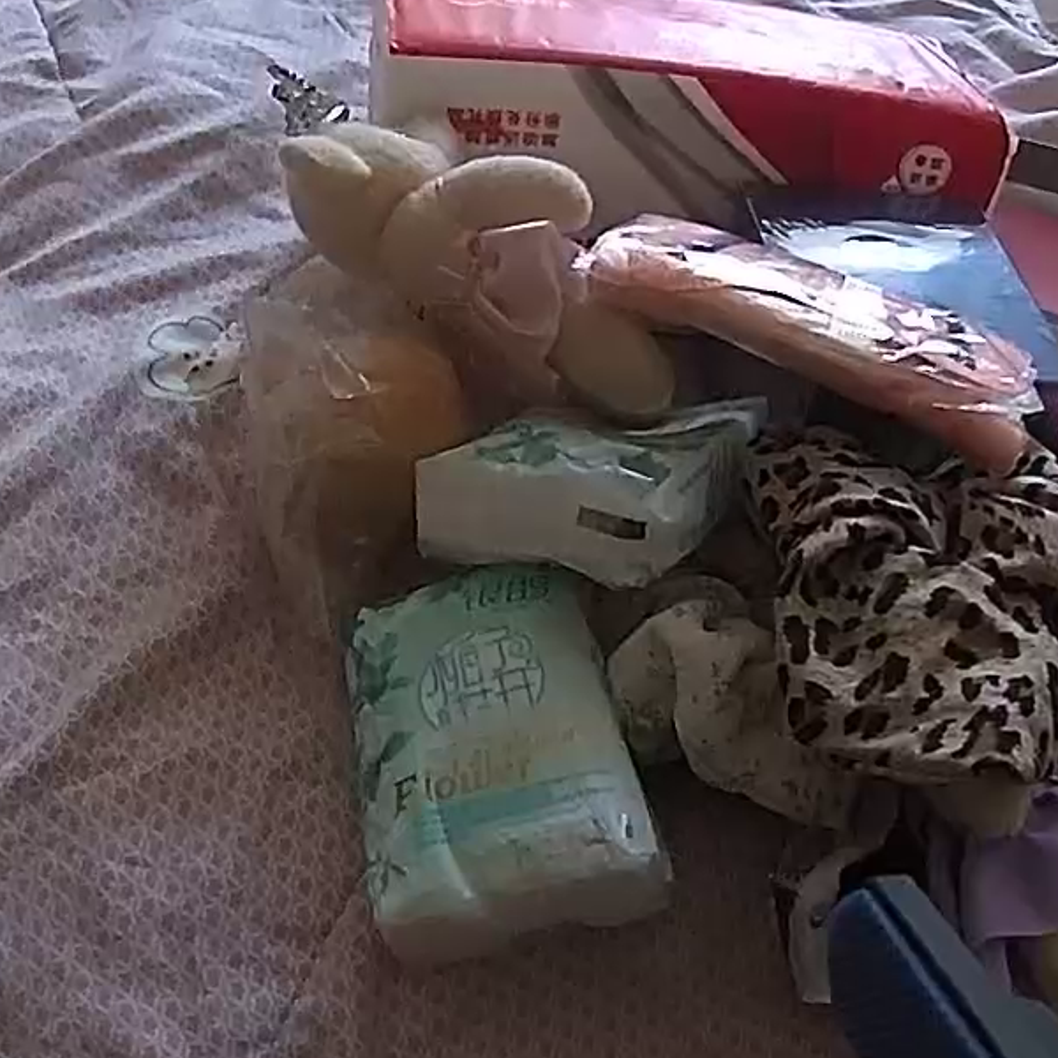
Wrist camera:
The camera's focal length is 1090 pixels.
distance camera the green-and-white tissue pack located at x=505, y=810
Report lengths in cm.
18.9 cm.
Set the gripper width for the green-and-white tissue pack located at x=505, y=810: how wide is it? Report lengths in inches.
2.0 in.
